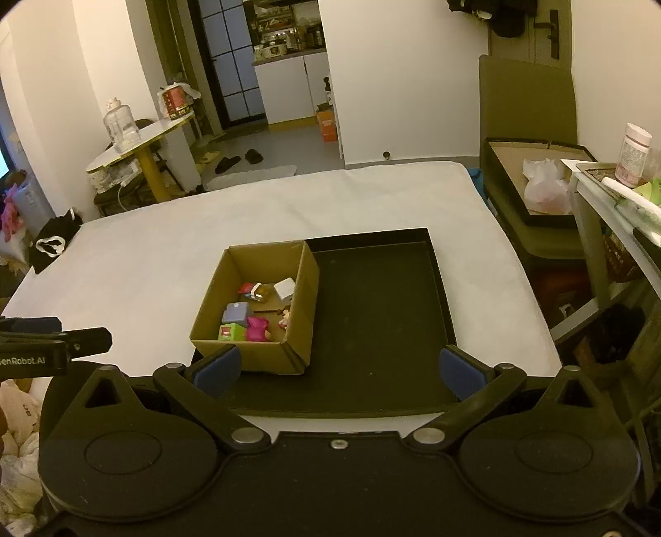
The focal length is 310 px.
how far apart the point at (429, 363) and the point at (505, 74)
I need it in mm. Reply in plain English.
As the crow flies, the point at (429, 363) to the point at (505, 74) is 843 mm.
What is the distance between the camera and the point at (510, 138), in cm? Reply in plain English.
From where the picture was taken, the point at (510, 138) is about 75.9 cm away.
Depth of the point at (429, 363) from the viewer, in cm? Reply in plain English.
The estimated depth of the point at (429, 363) from the camera is 40.9 cm.
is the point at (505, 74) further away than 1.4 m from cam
no
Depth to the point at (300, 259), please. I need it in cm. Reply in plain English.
In camera coordinates, the point at (300, 259) has a depth of 45.8 cm.
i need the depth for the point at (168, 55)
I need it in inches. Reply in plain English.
The z-distance from the camera to the point at (168, 55) is 87.4 in.
